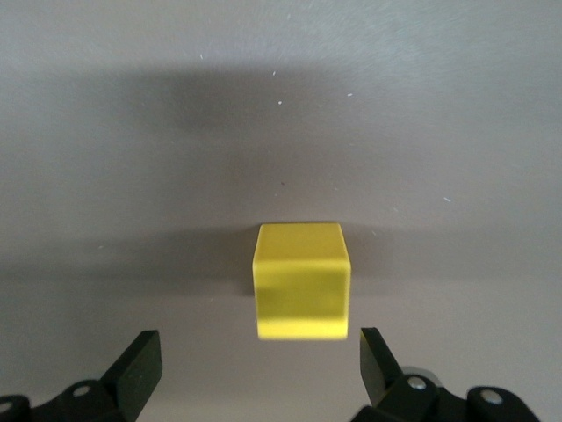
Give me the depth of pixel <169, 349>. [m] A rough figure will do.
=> It's 0.27 m away.
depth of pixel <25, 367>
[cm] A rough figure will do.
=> 28 cm.
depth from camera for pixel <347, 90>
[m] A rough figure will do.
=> I'd estimate 0.19 m.
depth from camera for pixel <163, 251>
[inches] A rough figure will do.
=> Close to 9 in.
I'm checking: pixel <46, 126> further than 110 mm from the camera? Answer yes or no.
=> Yes
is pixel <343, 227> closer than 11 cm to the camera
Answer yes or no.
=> No
